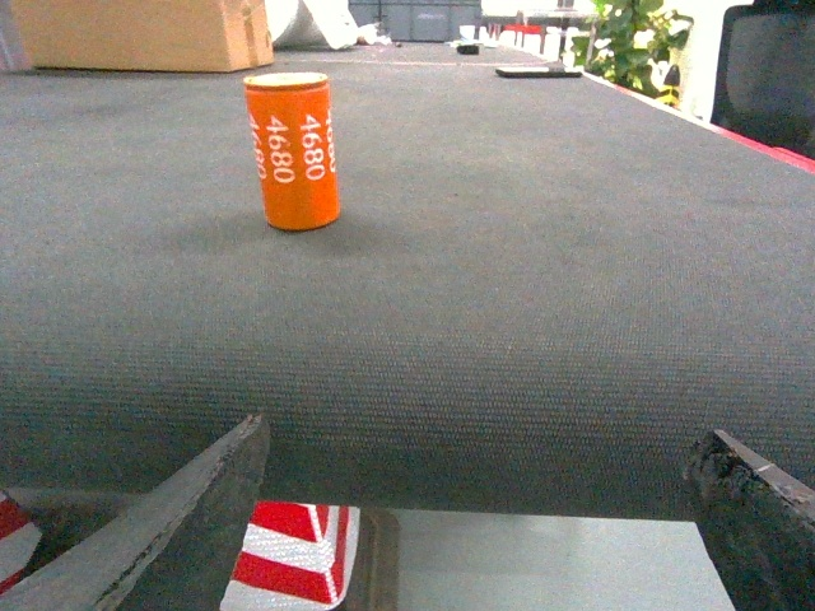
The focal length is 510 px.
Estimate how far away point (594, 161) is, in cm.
47.0
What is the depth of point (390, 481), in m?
0.207
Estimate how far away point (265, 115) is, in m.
0.275
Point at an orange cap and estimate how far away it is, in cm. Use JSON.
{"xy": [292, 150], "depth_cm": 28.4}
